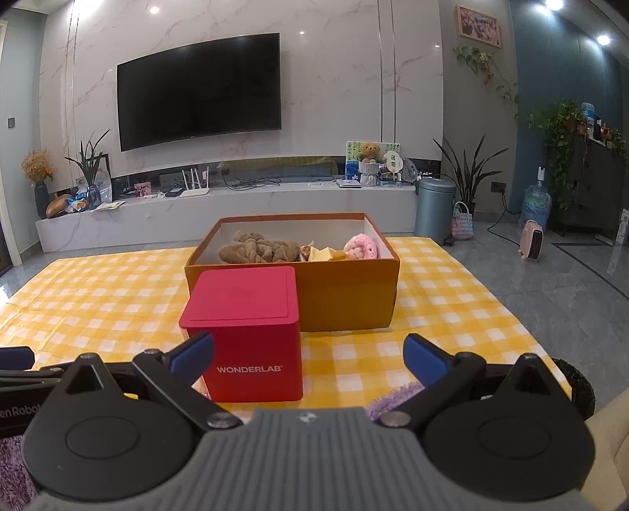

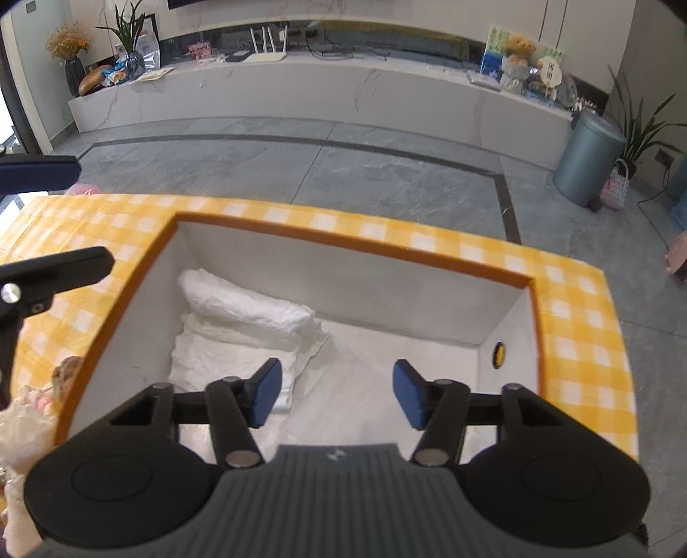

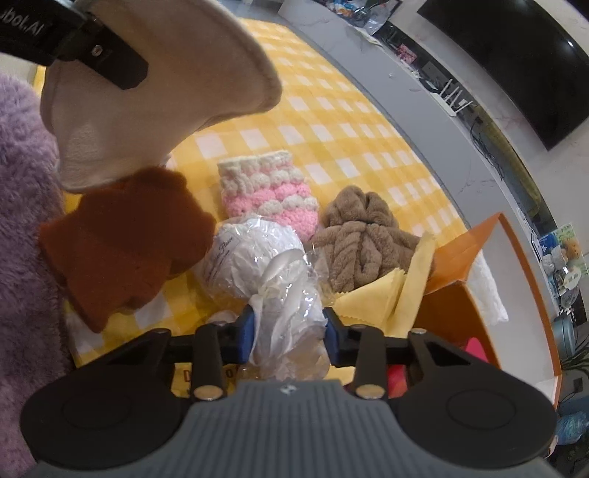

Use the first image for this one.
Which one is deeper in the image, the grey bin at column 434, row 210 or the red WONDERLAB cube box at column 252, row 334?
The grey bin
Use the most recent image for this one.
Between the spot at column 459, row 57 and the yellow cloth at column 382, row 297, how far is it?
1.91 m
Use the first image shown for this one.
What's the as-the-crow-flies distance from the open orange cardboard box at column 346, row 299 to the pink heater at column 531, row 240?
1.72 m
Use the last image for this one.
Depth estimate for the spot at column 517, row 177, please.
1.26 m
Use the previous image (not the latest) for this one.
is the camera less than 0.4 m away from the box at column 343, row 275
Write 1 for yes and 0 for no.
1
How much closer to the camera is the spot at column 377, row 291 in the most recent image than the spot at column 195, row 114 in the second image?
1.28 m
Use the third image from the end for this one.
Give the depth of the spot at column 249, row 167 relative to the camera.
1.99 m
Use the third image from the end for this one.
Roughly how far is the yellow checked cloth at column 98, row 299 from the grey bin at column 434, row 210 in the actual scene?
1.74 m
